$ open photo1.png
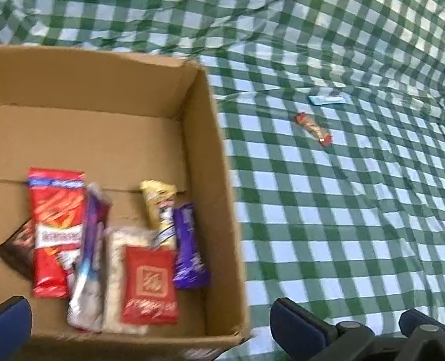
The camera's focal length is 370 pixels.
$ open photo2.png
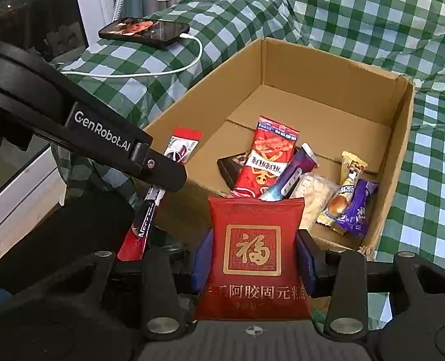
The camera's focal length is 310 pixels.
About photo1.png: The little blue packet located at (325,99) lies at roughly 0.704 meters from the camera.
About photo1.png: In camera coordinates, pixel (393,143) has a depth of 0.708 meters.
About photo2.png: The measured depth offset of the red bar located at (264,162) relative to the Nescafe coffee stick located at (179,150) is 0.202 meters.
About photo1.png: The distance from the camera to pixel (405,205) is 0.609 meters.
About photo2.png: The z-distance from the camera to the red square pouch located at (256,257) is 0.127 meters.
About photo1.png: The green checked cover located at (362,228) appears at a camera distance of 0.543 meters.
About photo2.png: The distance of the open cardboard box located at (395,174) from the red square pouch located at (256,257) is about 0.227 meters.
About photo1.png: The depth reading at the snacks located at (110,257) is 0.341 meters.
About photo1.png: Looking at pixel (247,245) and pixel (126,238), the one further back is pixel (247,245).
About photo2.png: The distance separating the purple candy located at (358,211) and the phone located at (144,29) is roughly 0.432 meters.
